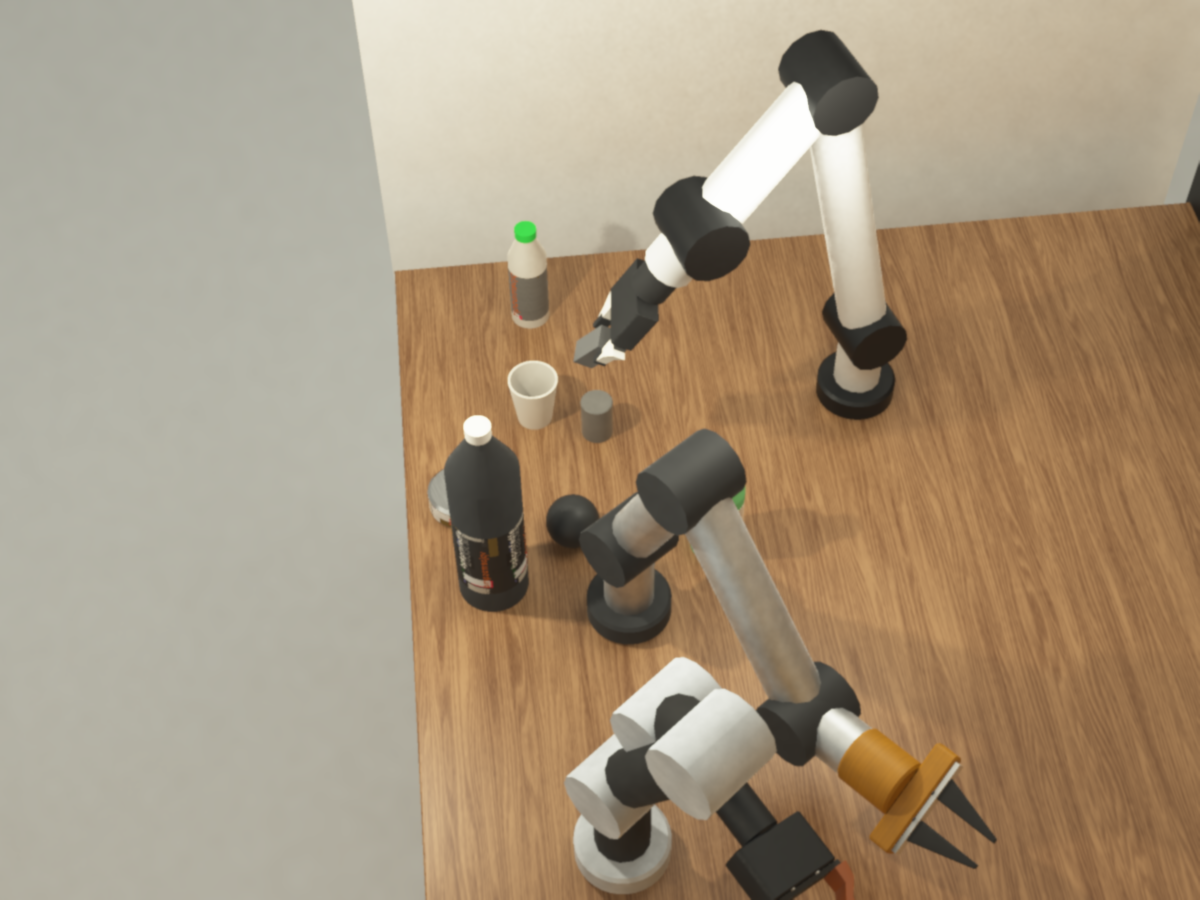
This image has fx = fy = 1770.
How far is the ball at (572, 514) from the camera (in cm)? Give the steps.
Actual size ≈ 6.5 cm
Edge pixels: (555, 541), (583, 497)
Apparent size = √((583 − 555)² + (541 − 497)²) = 52 px
Distance = focal length × actual size / apparent size = 1770 × 6.5 / 52 = 221.2 cm
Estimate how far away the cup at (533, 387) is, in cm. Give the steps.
Actual size ≈ 9.1 cm
Edge pixels: (533, 361), (533, 429)
Apparent size = 429 − 361 = 68 px
Distance = focal length × actual size / apparent size = 1770 × 9.1 / 68 = 236.9 cm
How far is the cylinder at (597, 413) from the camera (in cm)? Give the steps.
Actual size ≈ 7.1 cm
Edge pixels: (597, 390), (597, 442)
Apparent size = 442 − 390 = 52 px
Distance = focal length × actual size / apparent size = 1770 × 7.1 / 52 = 241.7 cm
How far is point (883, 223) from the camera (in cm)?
275.4
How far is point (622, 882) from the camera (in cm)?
193.9
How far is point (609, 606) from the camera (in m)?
2.16
